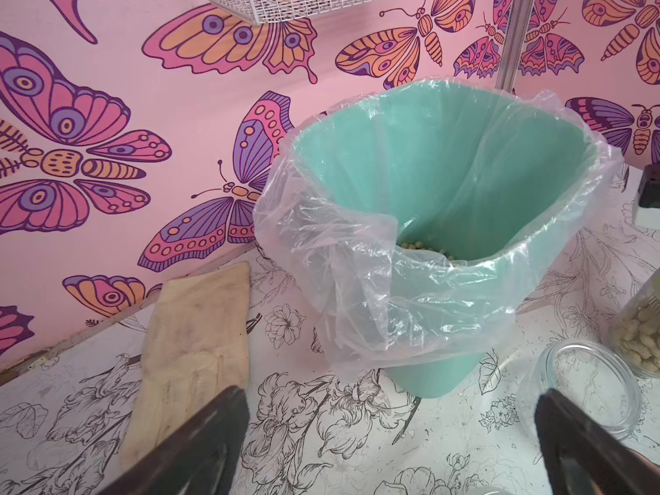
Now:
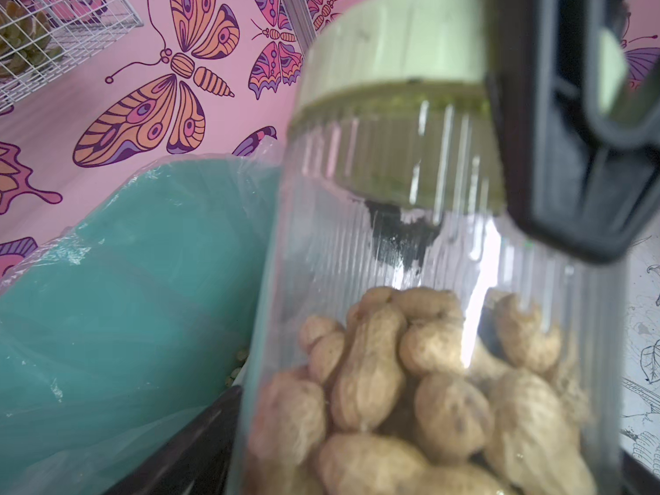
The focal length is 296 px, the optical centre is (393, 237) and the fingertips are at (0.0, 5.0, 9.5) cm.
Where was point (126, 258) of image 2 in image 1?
[385, 132]
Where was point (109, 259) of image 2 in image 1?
[379, 126]
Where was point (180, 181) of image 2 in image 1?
[442, 98]
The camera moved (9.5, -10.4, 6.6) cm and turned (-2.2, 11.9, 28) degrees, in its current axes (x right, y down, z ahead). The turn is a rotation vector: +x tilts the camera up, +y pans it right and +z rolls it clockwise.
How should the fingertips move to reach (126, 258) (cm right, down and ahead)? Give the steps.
Same point in image 1: (385, 132)
Lens distortion: small
Corrected for the turn = (385, 132) rotated by (2.2, -11.9, -28) degrees = (269, 147)
Parallax in x = 269 - 126 = 143 px
Pixels from centre = 269 - 393 = -124 px
Depth = (focal length · move right - pixels from centre · move ahead) / parallax = (296 · 9.5 - (-124) · 6.6) / 143 = (2812 - (-818.4)) / 143 = 3630.4 / 143 = 25.4 cm
Right of the camera ≈ -22.9 cm
Down from the camera ≈ 1.6 cm
Offset = (right, down, depth) - fingertips = (-22.9, 1.6, 25.4) - (0.0, 5.0, 9.5) = (-22.9, -3.4, 15.9) cm
Would the fingertips close on that exact spot? no
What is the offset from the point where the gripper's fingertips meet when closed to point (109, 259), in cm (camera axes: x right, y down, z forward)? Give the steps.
Same point in image 1: (379, 126)
Lens distortion: small
Corrected for the turn = (379, 126) rotated by (2.2, -11.9, -28) degrees = (260, 144)
Parallax in x = 260 - 109 = 151 px
Pixels from centre = 260 - 393 = -133 px
Depth = (focal length · move right - pixels from centre · move ahead) / parallax = (296 · 9.5 - (-133) · 6.6) / 151 = (2812 - (-877.8)) / 151 = 3689.8 / 151 = 24.4 cm
Right of the camera = (x - centre x) · depth / focal length = (109 - 393) · 24.4 / 296 = -23.4 cm
Down from the camera = (y - centre y) · depth / focal length = (259 - 237) · 24.4 / 296 = 1.8 cm
Offset = (right, down, depth) - fingertips = (-23.4, 1.8, 24.4) - (0.0, 5.0, 9.5) = (-23.4, -3.2, 14.9) cm
Would the fingertips close on that exact spot? no
